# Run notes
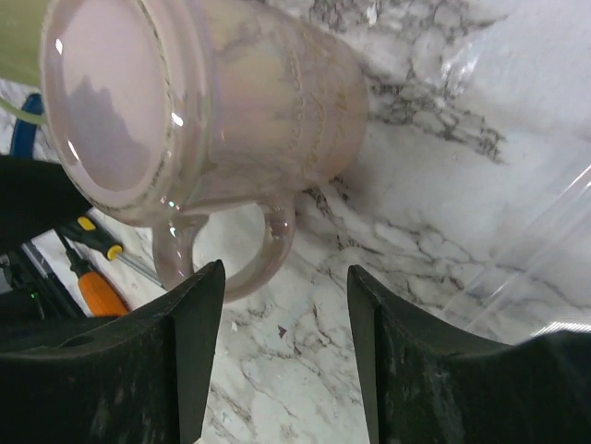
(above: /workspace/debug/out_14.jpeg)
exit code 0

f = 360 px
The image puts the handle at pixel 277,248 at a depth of 17 cm.
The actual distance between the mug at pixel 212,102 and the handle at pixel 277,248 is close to 9 cm.
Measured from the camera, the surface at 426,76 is 17 cm away.
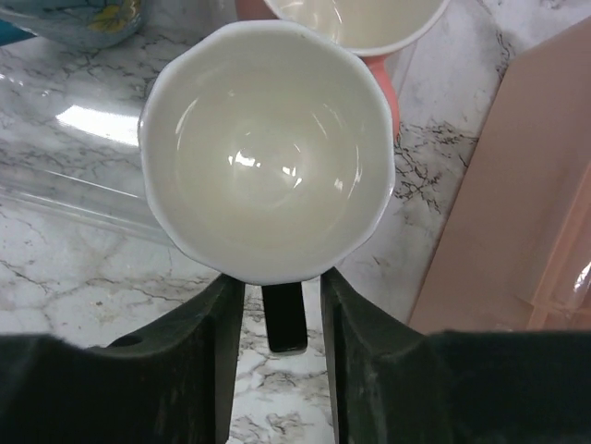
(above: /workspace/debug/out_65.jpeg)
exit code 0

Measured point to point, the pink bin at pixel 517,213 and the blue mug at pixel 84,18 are 21 cm apart.
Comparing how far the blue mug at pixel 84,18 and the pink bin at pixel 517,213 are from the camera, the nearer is the blue mug.
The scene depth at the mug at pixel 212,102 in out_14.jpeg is 10 cm.
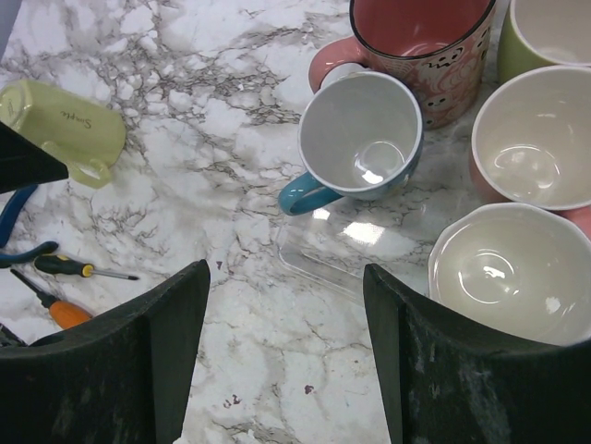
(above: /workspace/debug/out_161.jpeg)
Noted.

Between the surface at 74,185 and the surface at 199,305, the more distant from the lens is the surface at 74,185.
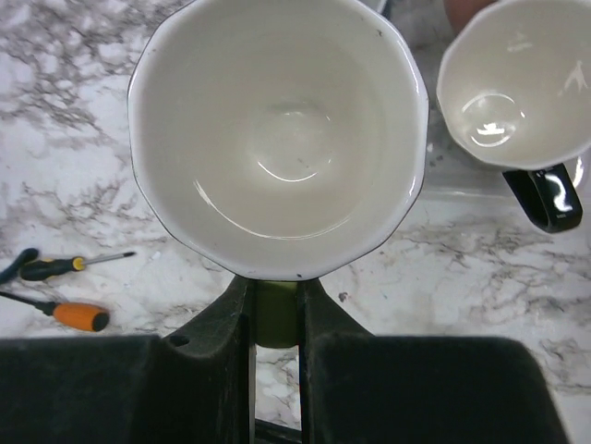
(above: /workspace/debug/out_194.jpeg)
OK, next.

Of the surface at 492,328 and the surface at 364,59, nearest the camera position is the surface at 364,59.
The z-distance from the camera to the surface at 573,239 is 27 cm.
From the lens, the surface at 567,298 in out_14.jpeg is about 15 cm away.
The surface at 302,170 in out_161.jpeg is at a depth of 36 cm.
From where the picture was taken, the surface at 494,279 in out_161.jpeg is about 28 cm away.
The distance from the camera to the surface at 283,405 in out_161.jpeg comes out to 34 cm.
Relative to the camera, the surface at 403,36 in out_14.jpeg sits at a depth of 17 cm.
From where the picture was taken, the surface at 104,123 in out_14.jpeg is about 11 cm away.
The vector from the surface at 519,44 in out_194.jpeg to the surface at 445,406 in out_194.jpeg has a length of 22 cm.
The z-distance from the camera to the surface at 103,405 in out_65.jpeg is 5 cm.
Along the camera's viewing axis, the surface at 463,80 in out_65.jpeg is 25 cm out.
